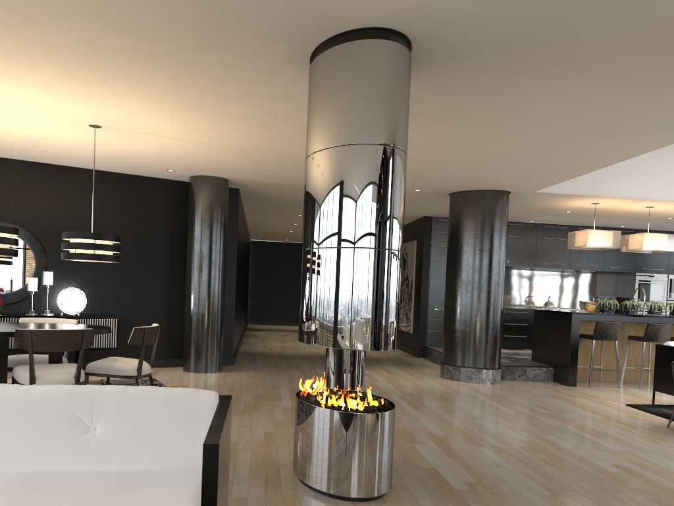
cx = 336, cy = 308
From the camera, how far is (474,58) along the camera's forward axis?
3683 millimetres

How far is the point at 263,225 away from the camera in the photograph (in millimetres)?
14213

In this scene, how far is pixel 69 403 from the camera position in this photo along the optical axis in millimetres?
2304

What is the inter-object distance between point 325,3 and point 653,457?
4.16 m

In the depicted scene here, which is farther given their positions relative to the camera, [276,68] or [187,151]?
[187,151]

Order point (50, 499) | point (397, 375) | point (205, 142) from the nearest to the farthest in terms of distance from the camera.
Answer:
point (50, 499) < point (205, 142) < point (397, 375)

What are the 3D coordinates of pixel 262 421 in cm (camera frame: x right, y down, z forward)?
(-69, 104, 533)

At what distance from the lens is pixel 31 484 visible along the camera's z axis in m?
2.05

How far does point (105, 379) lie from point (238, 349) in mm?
3617

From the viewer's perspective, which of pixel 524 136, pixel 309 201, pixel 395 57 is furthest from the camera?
pixel 524 136

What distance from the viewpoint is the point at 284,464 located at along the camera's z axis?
4.09 metres

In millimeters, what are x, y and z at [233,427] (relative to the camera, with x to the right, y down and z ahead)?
(-903, 1037, 5062)

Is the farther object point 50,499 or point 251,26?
point 251,26

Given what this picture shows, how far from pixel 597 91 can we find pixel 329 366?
9.03ft

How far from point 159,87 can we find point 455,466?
362cm

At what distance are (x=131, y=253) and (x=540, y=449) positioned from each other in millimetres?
6019

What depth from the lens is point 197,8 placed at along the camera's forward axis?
3.17 metres

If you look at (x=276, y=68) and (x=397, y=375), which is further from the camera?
(x=397, y=375)

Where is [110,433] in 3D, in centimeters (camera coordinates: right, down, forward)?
(-90, 49, 231)

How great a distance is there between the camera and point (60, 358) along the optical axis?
18.3 ft

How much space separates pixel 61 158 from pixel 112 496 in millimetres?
6484

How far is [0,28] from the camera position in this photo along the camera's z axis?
3.53 meters

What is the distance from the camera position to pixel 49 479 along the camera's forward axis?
2.13m
